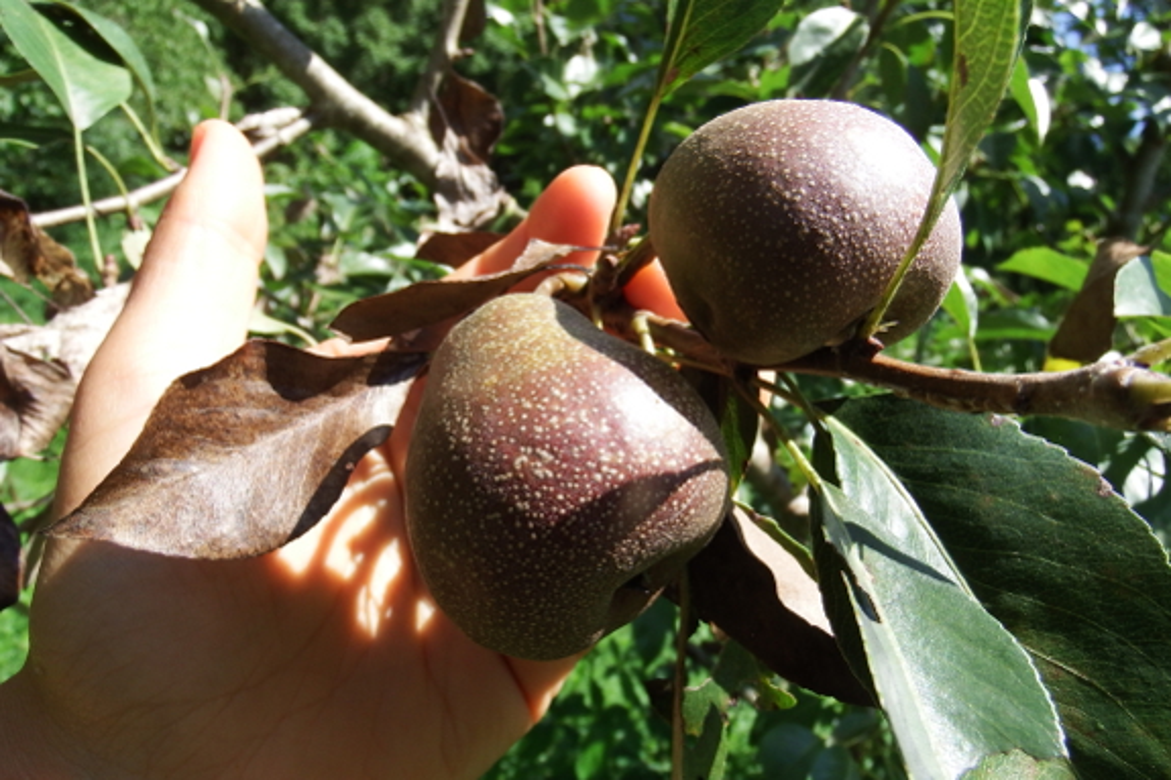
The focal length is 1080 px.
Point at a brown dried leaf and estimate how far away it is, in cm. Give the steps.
Position in the image: (245, 451)
Endpoints: (49, 532), (420, 361)
Apparent size = sqrt((420 - 49)^2 + (532 - 361)^2) = 409 px
Real size: about 7.0 cm
Depth = focal length * real size / apparent size = 1080 * 7.0 / 409 = 18.5 cm
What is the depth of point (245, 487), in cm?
18.2
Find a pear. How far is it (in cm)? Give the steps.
Position in the image: (556, 477)
Endpoints: (556, 302), (556, 656)
Apparent size = 656 - 302 = 354 px
Real size: about 5.7 cm
Depth = focal length * real size / apparent size = 1080 * 5.7 / 354 = 17.4 cm
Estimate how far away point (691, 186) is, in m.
0.185
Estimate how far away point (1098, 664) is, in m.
0.166
